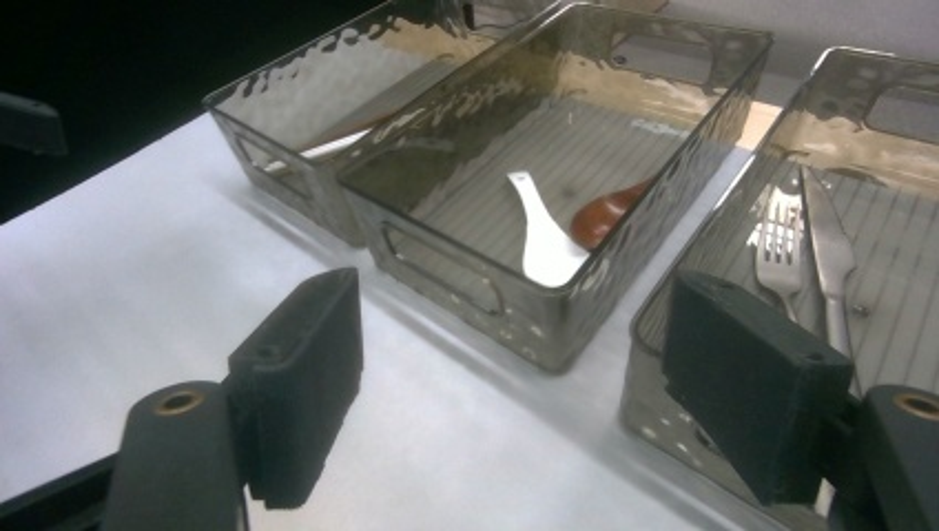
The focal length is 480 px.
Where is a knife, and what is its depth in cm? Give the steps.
Position in the image: (833, 248)
Edge pixels: (815, 264), (854, 257)
Apparent span = √((854 - 815)² + (264 - 257)²) = 40 px
True span ≈ 2.3 cm
Distance = focal length · true span / apparent span = 480 · 2.3 / 40 = 27.6 cm
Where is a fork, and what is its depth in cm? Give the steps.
Position in the image: (780, 228)
Edge pixels: (756, 255), (800, 255)
Apparent span = 800 - 756 = 44 px
True span ≈ 2.6 cm
Distance = focal length · true span / apparent span = 480 · 2.6 / 44 = 28.4 cm
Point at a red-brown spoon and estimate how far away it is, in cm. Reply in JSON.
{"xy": [594, 220], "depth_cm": 30.1}
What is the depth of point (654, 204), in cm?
25.2
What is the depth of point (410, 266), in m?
0.28
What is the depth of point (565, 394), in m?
0.25
